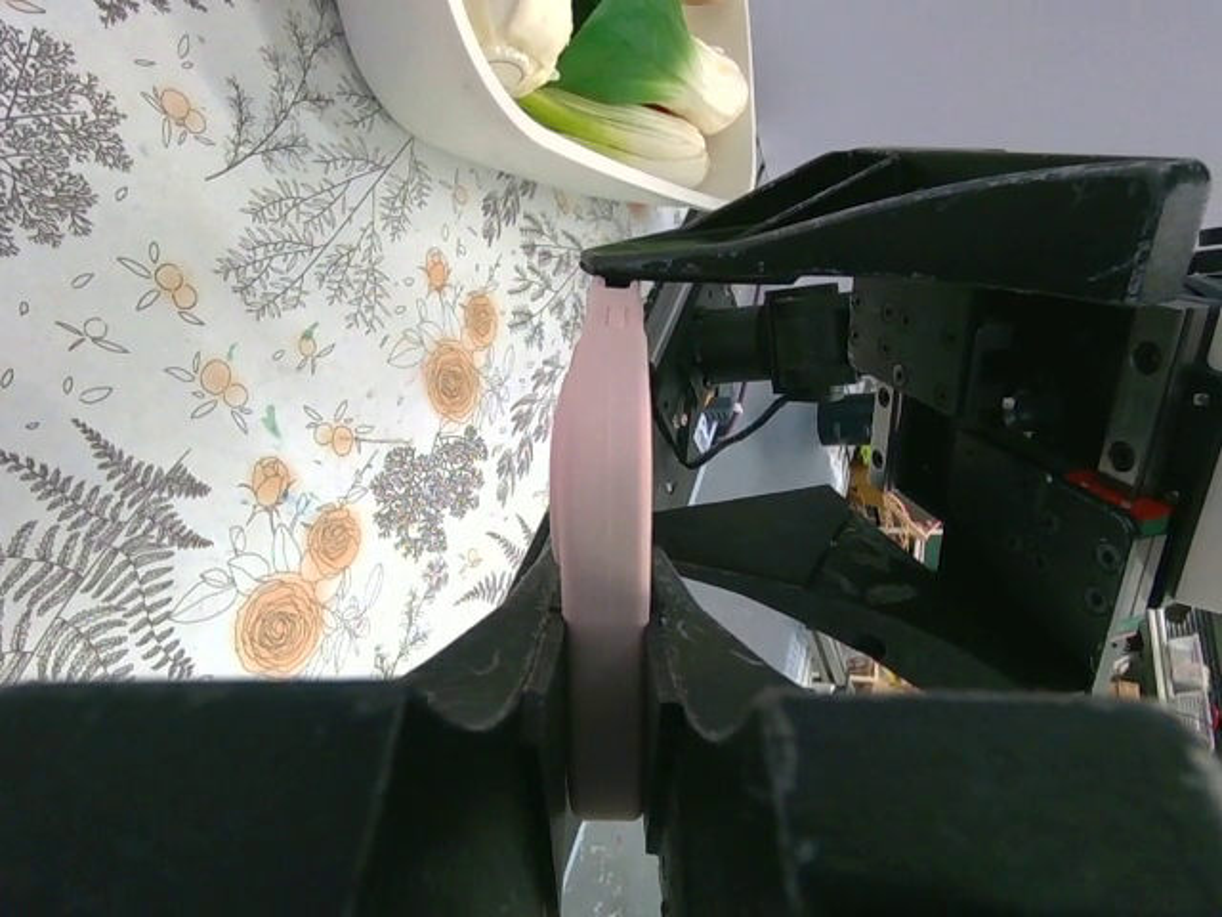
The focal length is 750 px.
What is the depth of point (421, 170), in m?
0.361
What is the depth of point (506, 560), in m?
0.416
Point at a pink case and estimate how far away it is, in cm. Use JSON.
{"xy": [600, 434], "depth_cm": 9.8}
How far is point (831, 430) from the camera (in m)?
0.986
